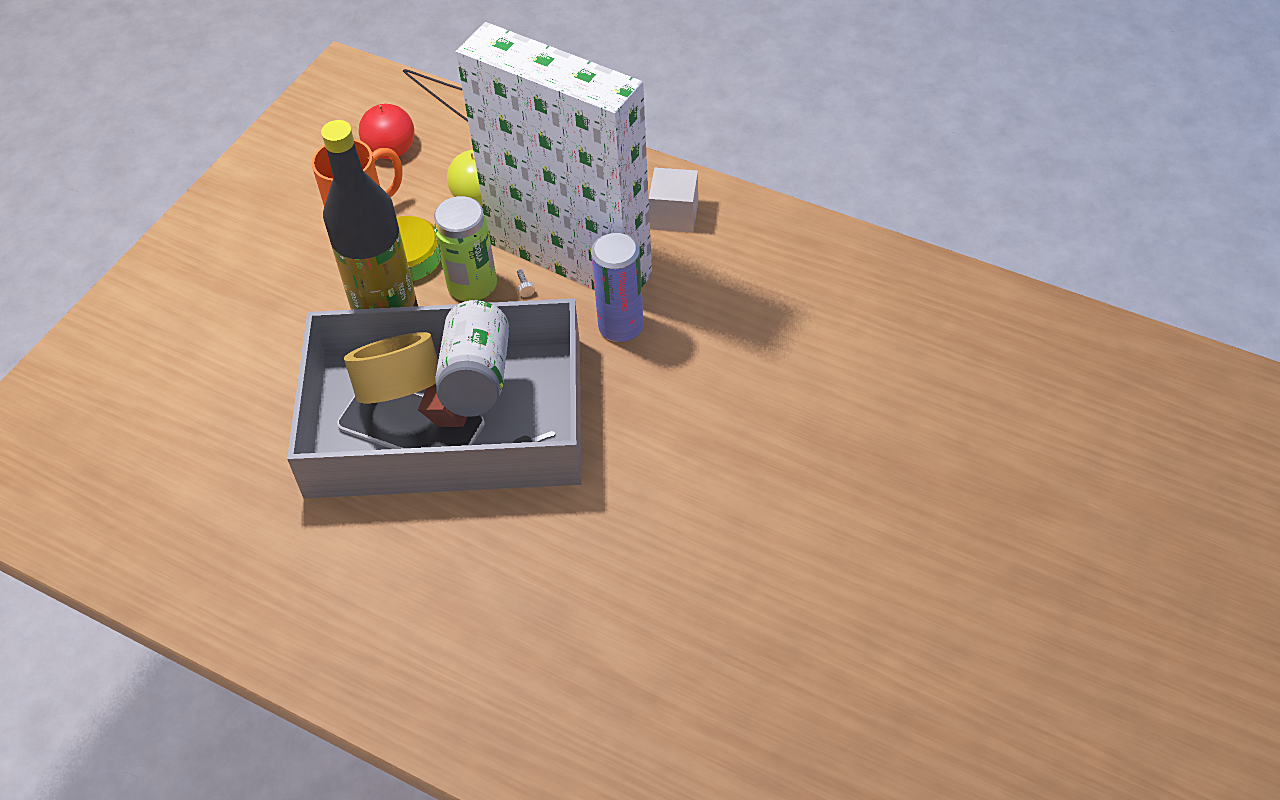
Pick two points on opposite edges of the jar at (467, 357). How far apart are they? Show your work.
Real size ≈ 6.6 cm
Edge pixels: (440, 354), (504, 362)
Apparent size = √((504 - 440)² + (362 - 354)²) = 64 px
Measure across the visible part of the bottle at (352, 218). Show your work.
Real size ≈ 7.4 cm
Edge pixels: (325, 225), (393, 208)
Apparent size = √((393 - 325)² + (225 - 208)²) = 70 px
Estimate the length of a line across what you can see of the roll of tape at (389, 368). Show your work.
Real size ≈ 9.4 cm
Edge pixels: (351, 380), (436, 355)
Apparent size = √((436 - 351)² + (380 - 355)²) = 89 px
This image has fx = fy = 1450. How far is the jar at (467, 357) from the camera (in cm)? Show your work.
Depth = focal length · real size / apparent size = 1450 · 6.6 / 64 = 149.5 cm
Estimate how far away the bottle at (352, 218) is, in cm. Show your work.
Depth = focal length · real size / apparent size = 1450 · 7.4 / 70 = 153.3 cm
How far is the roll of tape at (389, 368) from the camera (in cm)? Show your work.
Depth = focal length · real size / apparent size = 1450 · 9.4 / 89 = 153.1 cm
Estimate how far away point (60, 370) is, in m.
1.679
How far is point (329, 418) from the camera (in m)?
1.618
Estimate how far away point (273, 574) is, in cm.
150.3
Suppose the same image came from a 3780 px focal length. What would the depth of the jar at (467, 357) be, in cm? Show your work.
Depth = focal length · real size / apparent size = 3780 · 6.6 / 64 = 389.8 cm
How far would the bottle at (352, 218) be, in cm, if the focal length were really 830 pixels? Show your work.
Depth = focal length · real size / apparent size = 830 · 7.4 / 70 = 87.7 cm
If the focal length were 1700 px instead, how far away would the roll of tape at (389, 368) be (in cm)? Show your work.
Depth = focal length · real size / apparent size = 1700 · 9.4 / 89 = 179.6 cm
